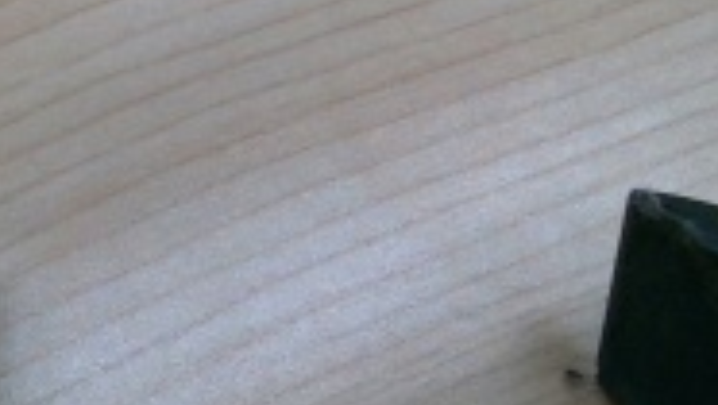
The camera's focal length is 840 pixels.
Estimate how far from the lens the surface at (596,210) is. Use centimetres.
12.1 cm.

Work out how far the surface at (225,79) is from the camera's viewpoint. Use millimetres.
120 mm.

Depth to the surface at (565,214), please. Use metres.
0.120 m.

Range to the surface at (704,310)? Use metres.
0.084 m.

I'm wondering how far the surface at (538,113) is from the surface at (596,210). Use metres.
0.016 m.

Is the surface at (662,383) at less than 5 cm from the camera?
No.

